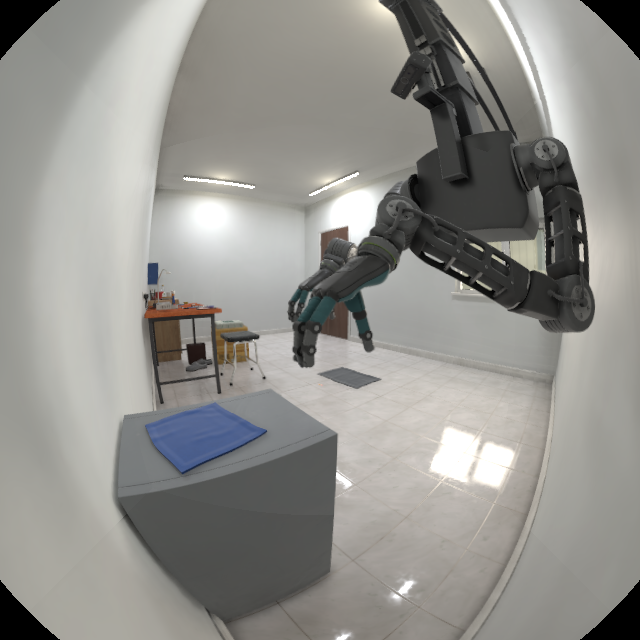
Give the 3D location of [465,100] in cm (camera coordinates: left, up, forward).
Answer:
(-42.8, 64.5, 43.4)

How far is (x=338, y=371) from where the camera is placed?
2651 mm

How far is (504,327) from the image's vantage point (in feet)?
7.325

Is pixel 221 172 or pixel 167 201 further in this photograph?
pixel 167 201

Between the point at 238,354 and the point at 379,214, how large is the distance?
9.402 ft

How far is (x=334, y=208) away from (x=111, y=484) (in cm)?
472.2

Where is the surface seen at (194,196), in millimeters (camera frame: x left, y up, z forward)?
(2202, 2167, 3606)

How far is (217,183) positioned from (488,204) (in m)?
4.166

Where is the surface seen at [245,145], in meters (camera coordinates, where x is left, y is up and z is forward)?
(0.909, 2.130, 2.421)

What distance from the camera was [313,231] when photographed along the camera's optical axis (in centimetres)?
485.0

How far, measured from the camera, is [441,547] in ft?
1.817

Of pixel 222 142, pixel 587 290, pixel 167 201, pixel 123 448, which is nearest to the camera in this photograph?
pixel 587 290

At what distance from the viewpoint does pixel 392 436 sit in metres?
1.384

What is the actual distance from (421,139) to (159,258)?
13.630 feet

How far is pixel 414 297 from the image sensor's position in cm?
319.1

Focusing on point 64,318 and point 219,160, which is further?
point 219,160

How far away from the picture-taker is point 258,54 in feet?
3.382

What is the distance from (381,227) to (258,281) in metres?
4.479

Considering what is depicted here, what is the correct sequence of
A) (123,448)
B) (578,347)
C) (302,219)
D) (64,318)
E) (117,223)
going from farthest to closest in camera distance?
(302,219)
(578,347)
(117,223)
(123,448)
(64,318)

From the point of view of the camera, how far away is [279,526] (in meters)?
0.375

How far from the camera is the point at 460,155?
17.53 inches

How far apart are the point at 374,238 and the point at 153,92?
1030 millimetres

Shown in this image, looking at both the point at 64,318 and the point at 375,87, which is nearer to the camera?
the point at 64,318
